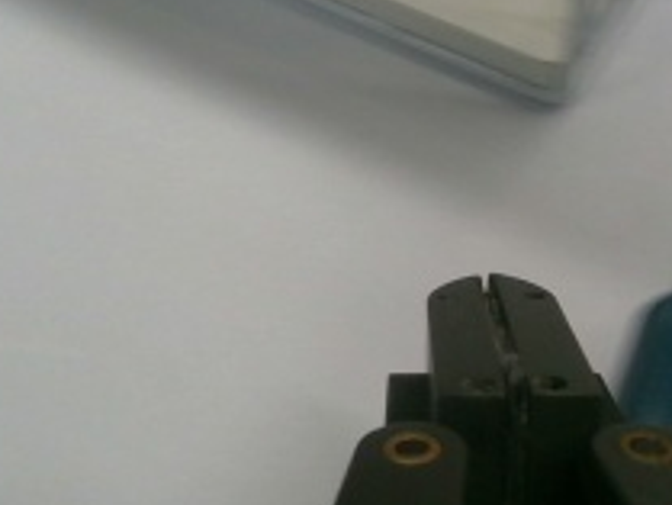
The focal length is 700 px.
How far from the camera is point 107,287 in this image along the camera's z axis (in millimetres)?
191

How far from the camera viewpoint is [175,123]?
8.44 inches

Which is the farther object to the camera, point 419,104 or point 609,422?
point 419,104

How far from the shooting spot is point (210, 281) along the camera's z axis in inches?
7.37

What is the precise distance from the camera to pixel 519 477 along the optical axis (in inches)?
3.00

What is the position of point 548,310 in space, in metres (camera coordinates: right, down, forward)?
(0.032, 0.009, 0.101)

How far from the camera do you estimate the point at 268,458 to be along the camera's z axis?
0.16m

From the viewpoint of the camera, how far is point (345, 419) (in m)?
0.16

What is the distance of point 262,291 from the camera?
18.3 centimetres

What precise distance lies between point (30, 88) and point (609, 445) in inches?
8.43

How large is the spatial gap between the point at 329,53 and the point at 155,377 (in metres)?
0.11

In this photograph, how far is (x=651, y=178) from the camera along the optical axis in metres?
0.18

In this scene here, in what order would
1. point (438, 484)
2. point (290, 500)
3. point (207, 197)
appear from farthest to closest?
point (207, 197) > point (290, 500) > point (438, 484)

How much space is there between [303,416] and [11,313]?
0.08 m

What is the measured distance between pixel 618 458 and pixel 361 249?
0.12 m

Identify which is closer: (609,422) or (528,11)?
(609,422)

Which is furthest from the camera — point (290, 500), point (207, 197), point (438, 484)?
point (207, 197)

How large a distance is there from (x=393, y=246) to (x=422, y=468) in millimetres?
118

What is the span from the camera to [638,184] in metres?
0.18

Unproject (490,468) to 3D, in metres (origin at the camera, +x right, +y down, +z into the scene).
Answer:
(0.018, 0.025, 0.078)

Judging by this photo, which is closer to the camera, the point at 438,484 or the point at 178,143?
the point at 438,484

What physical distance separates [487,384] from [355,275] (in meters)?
0.10

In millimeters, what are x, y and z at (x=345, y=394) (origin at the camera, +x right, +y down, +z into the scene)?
(3, 34, 166)
